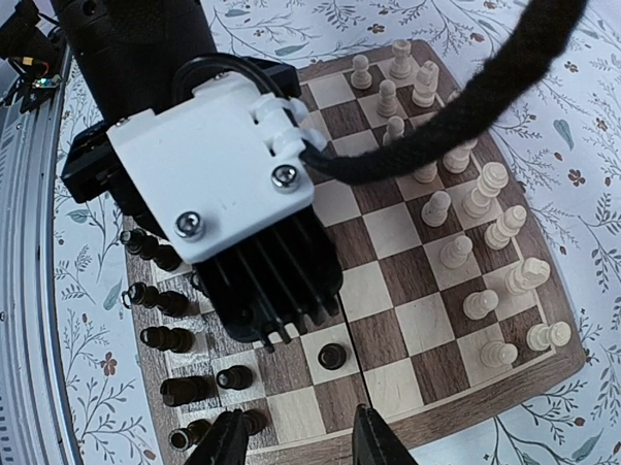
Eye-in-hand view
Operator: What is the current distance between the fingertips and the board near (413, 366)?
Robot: That's about 11.6 cm.
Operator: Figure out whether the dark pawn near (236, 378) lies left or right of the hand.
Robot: That's left.
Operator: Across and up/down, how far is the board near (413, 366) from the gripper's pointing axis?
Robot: Shift 6.8 cm right and 5.5 cm down.
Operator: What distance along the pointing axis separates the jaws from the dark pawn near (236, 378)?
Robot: 7.3 cm ahead.
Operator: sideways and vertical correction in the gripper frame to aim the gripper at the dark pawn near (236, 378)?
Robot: Move 3.2 cm left and 5.8 cm down.
